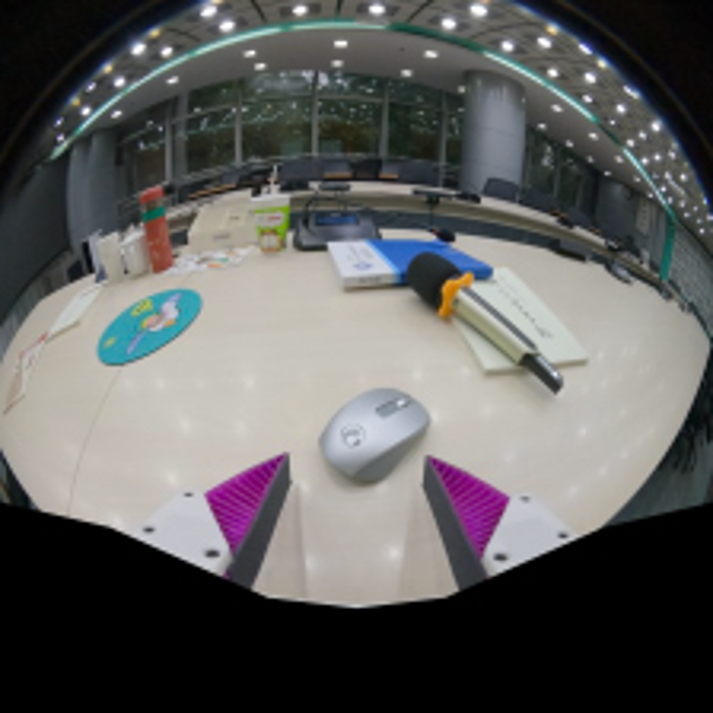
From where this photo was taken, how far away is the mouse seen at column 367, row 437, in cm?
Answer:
Close to 19.9 centimeters.
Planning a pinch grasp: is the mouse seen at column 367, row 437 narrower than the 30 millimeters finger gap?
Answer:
No
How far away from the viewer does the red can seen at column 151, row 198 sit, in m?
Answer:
The camera is 0.430 meters from the red can seen at column 151, row 198.
